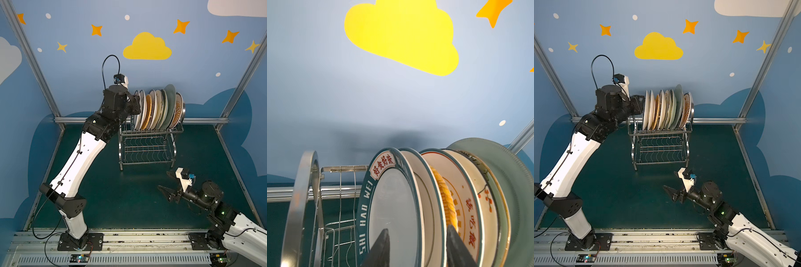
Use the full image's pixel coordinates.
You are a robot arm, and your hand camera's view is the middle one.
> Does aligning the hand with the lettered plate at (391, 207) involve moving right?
Nope.
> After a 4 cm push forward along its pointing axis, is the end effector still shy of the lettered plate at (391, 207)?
Yep.
